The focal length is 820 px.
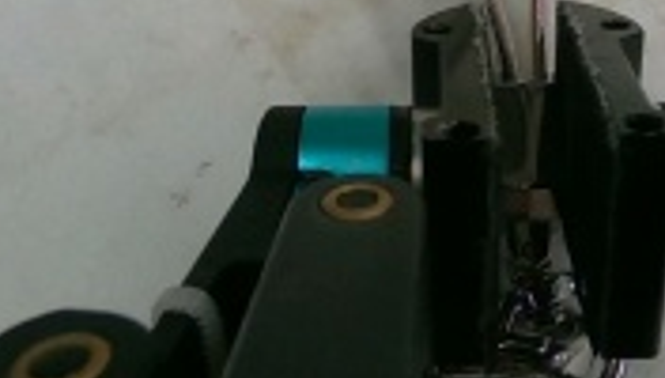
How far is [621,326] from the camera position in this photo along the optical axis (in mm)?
79

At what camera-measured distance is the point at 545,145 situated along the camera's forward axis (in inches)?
3.63

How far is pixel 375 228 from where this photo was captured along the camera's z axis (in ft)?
0.230

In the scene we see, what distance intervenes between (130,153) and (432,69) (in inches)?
1.53

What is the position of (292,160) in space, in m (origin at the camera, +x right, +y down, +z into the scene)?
(-0.004, -0.003, 0.087)

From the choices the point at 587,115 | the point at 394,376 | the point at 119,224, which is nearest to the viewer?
the point at 394,376

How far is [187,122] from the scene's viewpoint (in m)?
0.105

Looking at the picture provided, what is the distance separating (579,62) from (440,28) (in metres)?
0.018

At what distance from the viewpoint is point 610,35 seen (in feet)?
0.289

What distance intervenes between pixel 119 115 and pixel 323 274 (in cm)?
5.1

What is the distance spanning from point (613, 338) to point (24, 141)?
74 mm

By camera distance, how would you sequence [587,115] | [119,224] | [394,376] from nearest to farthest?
[394,376], [587,115], [119,224]

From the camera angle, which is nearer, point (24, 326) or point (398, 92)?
point (24, 326)

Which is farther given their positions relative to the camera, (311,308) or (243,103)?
(243,103)

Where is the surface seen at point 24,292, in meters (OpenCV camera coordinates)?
(-0.035, 0.012, 0.102)

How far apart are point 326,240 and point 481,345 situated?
0.023m

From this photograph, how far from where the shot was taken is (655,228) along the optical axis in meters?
0.075

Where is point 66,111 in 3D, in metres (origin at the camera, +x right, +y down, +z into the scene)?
(-0.033, -0.010, 0.108)

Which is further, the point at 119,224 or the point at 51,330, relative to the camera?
the point at 119,224

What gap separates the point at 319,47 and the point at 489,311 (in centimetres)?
4.3

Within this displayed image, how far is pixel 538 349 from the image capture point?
86 mm

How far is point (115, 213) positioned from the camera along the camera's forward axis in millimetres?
103

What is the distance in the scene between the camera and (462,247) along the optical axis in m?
0.079
